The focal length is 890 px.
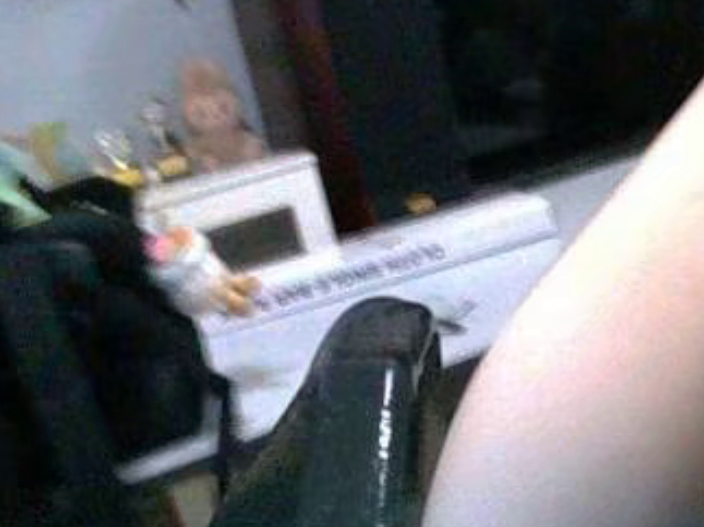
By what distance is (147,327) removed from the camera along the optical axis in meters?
0.808

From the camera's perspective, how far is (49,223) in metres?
0.750

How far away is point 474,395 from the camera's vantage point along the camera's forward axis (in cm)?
6.6

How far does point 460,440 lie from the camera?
0.211ft

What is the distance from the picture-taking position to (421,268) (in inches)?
44.65

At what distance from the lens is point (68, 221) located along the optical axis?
763 mm

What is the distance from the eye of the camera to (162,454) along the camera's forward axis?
0.816 metres

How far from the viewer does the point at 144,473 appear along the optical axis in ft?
2.606

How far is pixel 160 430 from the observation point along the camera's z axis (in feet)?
2.649
